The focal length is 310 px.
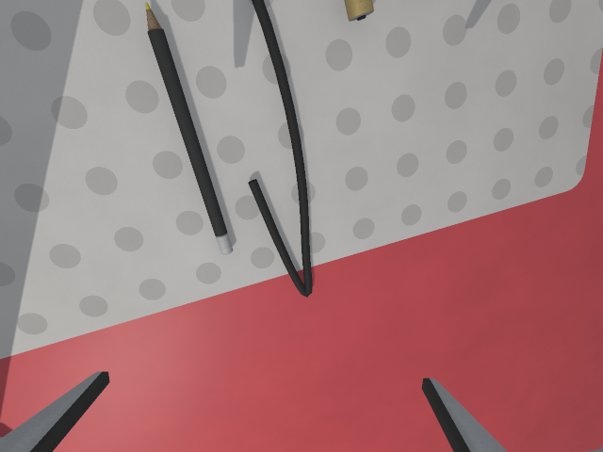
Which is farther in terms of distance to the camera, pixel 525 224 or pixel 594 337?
pixel 594 337

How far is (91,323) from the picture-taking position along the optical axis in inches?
8.21

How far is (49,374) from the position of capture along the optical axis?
215mm

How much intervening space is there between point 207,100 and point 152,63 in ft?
0.106

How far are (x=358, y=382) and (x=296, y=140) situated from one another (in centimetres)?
22.1

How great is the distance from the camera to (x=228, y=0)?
0.164 meters

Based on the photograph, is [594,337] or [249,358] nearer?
[249,358]

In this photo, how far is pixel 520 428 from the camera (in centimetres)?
36.3

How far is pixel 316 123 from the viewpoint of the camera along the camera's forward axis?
0.639 feet

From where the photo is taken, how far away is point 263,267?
0.221m

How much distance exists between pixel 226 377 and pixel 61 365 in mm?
113

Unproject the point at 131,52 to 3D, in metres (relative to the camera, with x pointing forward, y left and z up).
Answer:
(0.162, 0.089, 0.090)

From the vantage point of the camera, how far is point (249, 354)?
0.245m

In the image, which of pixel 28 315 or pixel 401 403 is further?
pixel 401 403

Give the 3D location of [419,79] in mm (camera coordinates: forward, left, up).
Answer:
(199, -75, 93)

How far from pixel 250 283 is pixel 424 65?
0.606 ft

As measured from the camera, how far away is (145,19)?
159 millimetres
